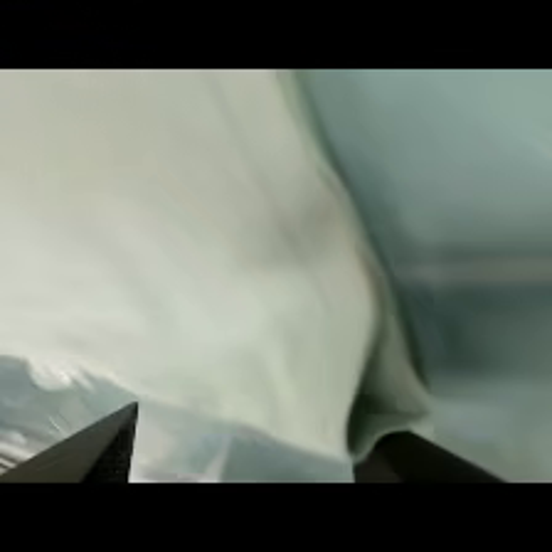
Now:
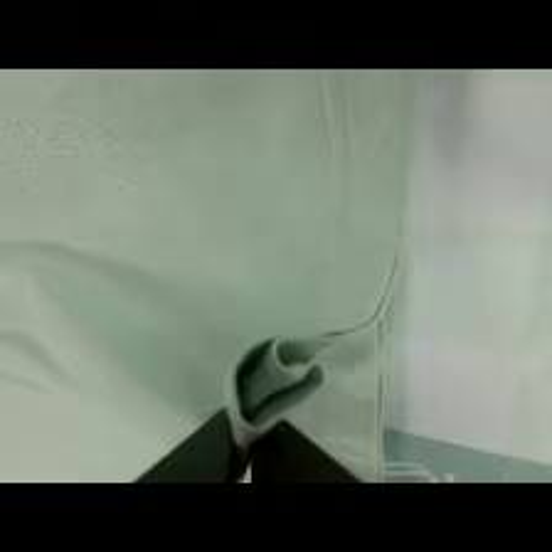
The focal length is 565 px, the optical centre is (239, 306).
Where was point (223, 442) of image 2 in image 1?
on the gripper
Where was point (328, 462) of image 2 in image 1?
on the gripper
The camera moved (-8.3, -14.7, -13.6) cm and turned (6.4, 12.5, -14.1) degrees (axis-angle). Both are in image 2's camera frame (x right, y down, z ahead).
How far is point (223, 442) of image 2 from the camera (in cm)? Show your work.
In image 1: it moves with the camera, so can't triangulate
Estimated depth ≈ 15.6 cm
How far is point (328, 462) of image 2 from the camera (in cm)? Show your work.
In image 1: it moves with the camera, so can't triangulate
Estimated depth ≈ 14.3 cm
